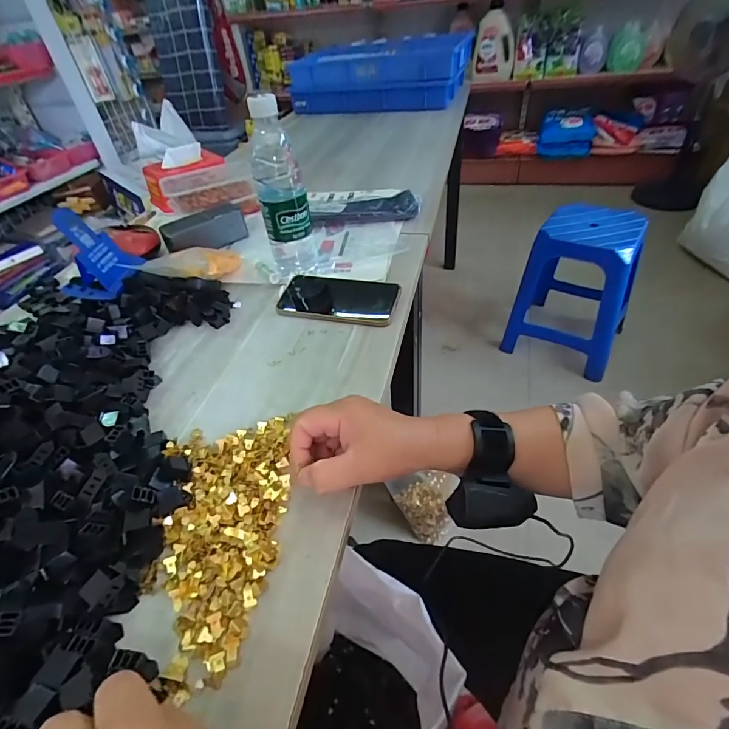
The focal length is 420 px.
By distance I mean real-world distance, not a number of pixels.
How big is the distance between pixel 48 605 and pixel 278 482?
17.1 cm

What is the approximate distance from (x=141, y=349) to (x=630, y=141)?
94.82 inches

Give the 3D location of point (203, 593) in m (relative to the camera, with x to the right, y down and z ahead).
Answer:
(-0.117, 0.166, 0.301)

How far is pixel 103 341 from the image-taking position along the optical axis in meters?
0.48

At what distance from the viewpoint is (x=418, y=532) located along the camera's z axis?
105.4 cm

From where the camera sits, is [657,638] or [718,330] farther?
[718,330]

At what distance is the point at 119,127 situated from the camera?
1.98 meters

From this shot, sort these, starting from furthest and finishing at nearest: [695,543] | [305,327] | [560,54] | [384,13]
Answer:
[384,13] → [560,54] → [305,327] → [695,543]

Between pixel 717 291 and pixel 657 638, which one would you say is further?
pixel 717 291

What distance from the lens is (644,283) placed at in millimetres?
1592

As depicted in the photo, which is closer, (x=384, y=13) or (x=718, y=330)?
(x=718, y=330)

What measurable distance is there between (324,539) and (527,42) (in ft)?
7.07

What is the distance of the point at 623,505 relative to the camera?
0.34 metres

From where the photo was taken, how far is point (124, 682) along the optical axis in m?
0.22

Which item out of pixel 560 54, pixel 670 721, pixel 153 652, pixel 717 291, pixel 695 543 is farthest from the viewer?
pixel 560 54

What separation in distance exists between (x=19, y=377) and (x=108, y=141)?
2.02 meters

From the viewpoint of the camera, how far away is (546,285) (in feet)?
5.28

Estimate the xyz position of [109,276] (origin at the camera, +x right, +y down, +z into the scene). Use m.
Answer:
(-0.349, -0.121, 0.567)

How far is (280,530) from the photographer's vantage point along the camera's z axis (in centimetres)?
34.0

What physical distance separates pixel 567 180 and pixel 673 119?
492 millimetres

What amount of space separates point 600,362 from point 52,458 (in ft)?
4.73

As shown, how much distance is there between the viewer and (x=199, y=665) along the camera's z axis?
0.891ft

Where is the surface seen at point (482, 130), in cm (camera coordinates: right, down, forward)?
(60.4, -119.8, 212.4)
